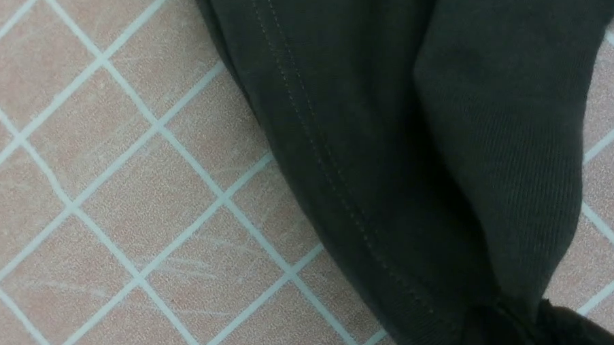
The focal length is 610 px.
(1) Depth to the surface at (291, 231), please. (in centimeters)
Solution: Close to 23.7 centimeters.
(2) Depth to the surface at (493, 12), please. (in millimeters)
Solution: 224 millimeters.
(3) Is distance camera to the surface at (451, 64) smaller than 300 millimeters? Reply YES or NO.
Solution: YES.
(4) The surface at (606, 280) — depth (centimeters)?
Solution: Its depth is about 22.1 centimeters.
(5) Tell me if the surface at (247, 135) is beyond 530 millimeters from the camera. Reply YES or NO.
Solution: NO.
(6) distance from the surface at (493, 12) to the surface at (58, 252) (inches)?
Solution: Roughly 7.6 inches.
